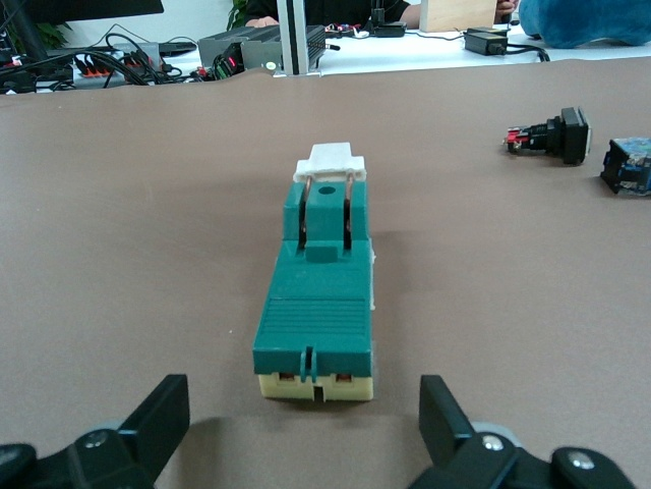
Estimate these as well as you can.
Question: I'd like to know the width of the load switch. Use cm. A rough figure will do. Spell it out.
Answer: four centimetres

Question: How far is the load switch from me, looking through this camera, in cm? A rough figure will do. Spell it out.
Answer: sixteen centimetres

